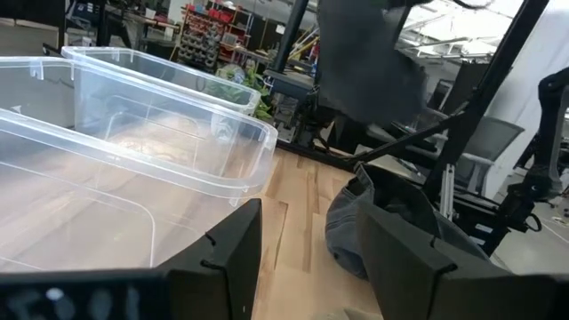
The camera's distance to the spot at pixel (318, 159) comes out to 768 millimeters.
The camera's distance to the spot at pixel (364, 241) comes out to 97 millimeters.
The camera's distance to the spot at pixel (373, 134) comes out to 1116 millimeters.
The camera's distance to the spot at pixel (364, 276) comes out to 376 millimeters.
The camera's distance to the spot at pixel (311, 154) comes out to 766 millimeters.
